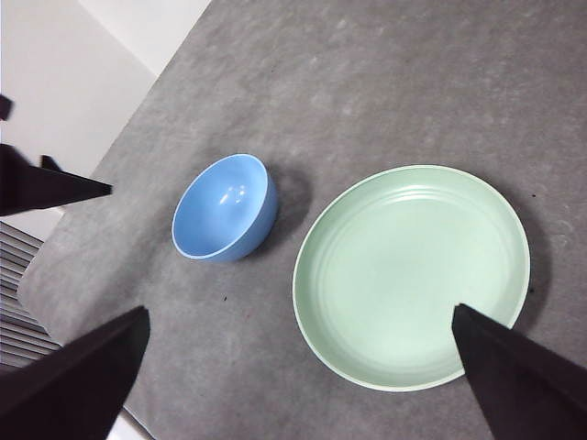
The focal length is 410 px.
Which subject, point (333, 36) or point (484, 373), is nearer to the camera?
point (484, 373)

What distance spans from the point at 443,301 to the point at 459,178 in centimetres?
10.6

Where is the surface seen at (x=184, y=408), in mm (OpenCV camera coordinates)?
(-116, 190, 415)

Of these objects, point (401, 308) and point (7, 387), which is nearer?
point (7, 387)

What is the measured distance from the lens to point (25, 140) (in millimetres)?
1260

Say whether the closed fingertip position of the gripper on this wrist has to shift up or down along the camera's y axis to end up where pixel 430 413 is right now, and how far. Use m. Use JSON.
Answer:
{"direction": "down", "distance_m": 0.113}

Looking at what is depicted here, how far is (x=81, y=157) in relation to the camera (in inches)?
54.75

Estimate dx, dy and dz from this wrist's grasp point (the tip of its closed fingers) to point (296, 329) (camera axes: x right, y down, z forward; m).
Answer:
(-0.005, 0.076, 0.271)

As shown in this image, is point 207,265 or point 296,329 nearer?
point 296,329

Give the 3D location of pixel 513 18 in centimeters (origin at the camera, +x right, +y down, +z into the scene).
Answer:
(22.7, -21.4, 44.3)

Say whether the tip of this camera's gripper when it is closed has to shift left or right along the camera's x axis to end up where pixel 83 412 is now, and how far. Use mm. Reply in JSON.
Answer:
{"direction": "left", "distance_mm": 50}

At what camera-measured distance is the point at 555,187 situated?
1.101 ft

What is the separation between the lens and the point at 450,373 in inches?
11.35

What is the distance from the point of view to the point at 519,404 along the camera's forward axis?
9.1 cm

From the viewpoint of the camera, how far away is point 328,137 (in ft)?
1.649

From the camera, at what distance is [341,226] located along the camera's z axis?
0.409 metres

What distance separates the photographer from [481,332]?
0.103m

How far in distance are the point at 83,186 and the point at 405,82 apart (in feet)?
1.185

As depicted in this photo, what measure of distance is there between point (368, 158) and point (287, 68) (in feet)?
0.827

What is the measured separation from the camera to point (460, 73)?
0.444m

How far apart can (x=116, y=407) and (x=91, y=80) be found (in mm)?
1473

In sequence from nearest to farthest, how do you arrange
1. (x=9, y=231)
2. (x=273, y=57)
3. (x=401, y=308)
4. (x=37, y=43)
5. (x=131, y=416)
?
(x=401, y=308) < (x=131, y=416) < (x=273, y=57) < (x=37, y=43) < (x=9, y=231)

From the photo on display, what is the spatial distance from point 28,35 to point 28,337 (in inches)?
38.70

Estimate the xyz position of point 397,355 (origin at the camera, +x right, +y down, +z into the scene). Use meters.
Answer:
(0.077, 0.108, 0.329)

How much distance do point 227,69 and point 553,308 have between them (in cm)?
61.4

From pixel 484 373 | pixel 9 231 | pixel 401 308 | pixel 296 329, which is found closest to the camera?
pixel 484 373

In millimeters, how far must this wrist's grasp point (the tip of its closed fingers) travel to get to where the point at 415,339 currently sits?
234
